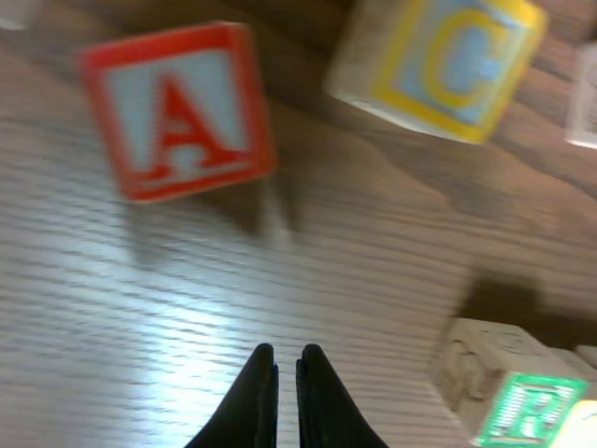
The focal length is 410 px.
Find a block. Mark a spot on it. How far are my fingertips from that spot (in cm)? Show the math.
Where the fingertips would meet: pixel (280, 367), depth ≈ 9.5 cm
Block: pixel (172, 81), depth ≈ 7.3 cm
Forward = object depth − fingertip depth = 7.3 − 9.5 = -2.2 cm
Right of the fingertips ≈ -1.9 cm
Down from the fingertips ≈ -5.9 cm
Total distance = √(forward² + right² + down²) = √((-2.2)² + (-1.9)² + (-5.9)²) = 6.6 cm
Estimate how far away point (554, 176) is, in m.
0.132
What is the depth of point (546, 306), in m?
0.151
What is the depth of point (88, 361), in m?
0.121
